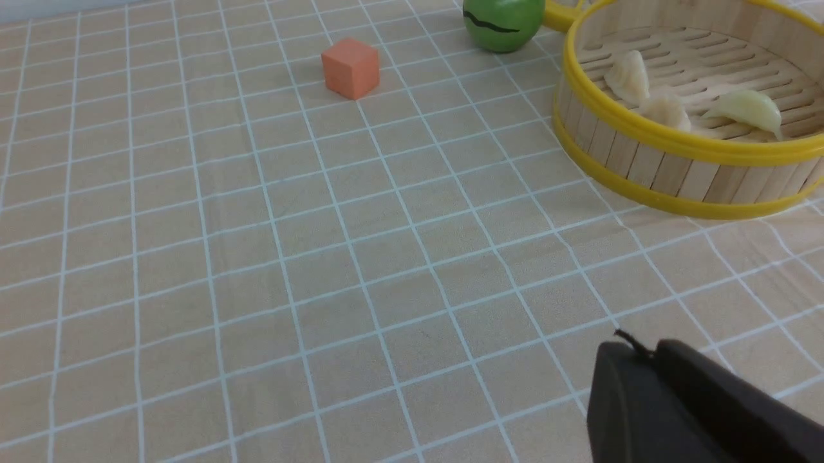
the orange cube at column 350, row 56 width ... 0.048 m.
